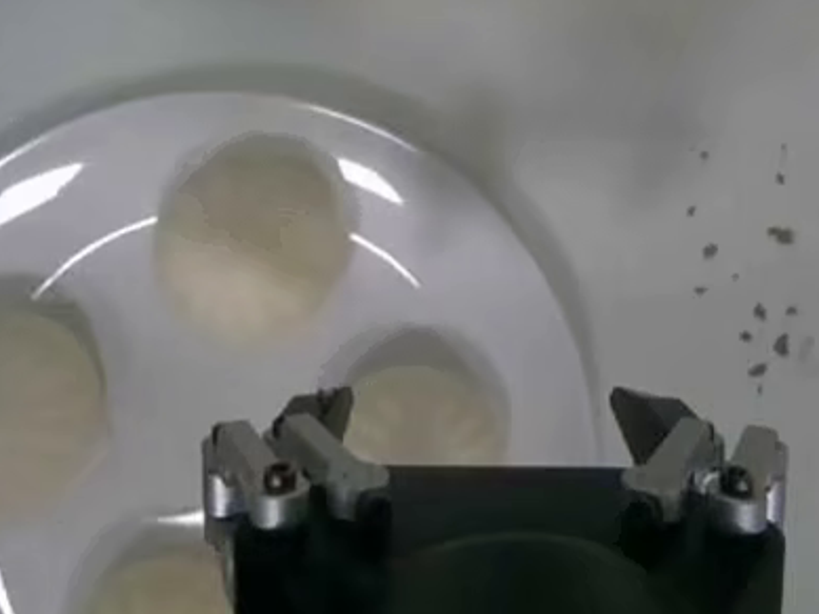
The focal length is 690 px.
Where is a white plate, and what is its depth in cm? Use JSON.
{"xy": [49, 219], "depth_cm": 29.6}
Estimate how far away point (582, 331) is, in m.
0.342
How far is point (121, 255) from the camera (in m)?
0.306
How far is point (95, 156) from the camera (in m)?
0.296
